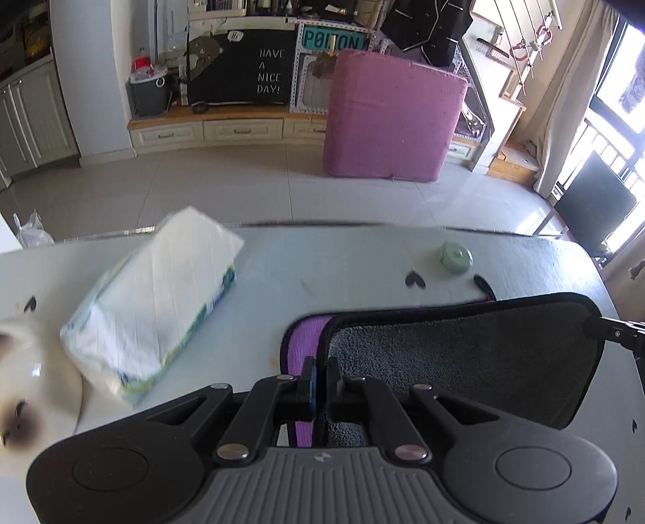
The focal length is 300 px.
> How far is it from the white tissue pack at (157, 298) over to the spot at pixel (236, 136)?
Somewhere around 1.707 m.
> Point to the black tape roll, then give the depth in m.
I'd need a view that shows the black tape roll, and this one doesn't.
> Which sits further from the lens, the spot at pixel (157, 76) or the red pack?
I don't see the red pack anywhere in the frame.
